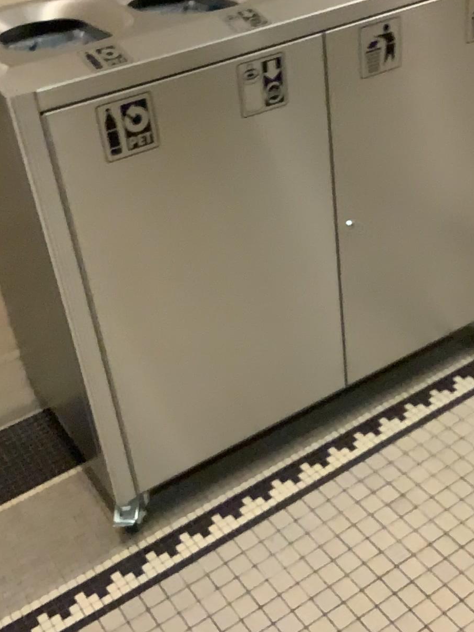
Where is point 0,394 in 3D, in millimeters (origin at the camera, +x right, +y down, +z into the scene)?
(-603, 199, 2195)

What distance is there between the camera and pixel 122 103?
1385 mm

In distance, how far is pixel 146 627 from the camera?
168cm

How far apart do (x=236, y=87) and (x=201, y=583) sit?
985 mm

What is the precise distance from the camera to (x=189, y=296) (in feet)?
5.36

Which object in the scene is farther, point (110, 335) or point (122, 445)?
point (122, 445)

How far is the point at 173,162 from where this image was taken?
4.86 ft

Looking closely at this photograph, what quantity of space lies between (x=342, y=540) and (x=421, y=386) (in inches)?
20.8

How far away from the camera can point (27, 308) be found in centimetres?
212

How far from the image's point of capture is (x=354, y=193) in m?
1.75

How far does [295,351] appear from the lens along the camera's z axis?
1848 millimetres

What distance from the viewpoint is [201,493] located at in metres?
1.94

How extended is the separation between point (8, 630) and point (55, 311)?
0.76 meters

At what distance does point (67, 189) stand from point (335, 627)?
3.10 feet

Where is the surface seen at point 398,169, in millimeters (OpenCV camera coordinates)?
(351, -318, 1815)

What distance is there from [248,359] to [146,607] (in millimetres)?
530

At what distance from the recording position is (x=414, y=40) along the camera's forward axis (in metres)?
1.67

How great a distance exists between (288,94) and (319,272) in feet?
1.35

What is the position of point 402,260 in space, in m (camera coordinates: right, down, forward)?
(0.38, -0.13, 1.95)
